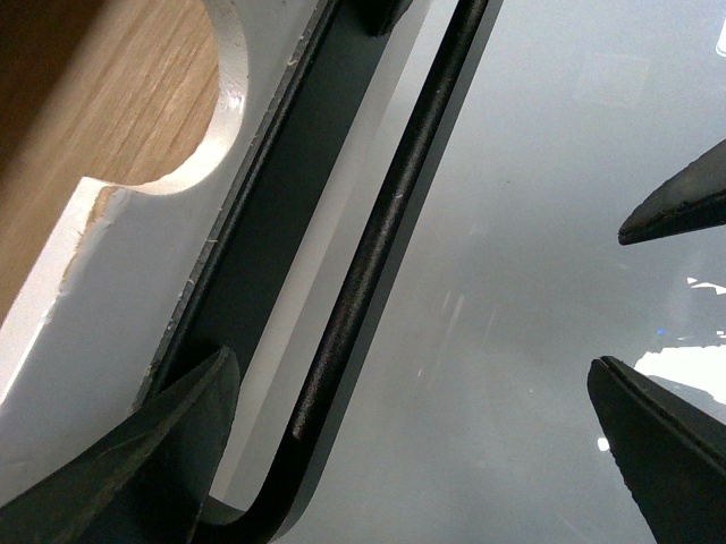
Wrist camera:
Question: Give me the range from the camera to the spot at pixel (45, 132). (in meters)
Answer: 0.175 meters

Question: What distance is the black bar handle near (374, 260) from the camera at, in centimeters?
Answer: 9.1 centimeters

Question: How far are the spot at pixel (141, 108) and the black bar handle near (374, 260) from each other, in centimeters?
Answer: 12.8 centimeters

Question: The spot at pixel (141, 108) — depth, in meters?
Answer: 0.166 meters

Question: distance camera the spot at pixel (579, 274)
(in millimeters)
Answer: 245 millimeters

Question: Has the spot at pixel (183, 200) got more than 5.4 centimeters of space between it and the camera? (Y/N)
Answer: Y

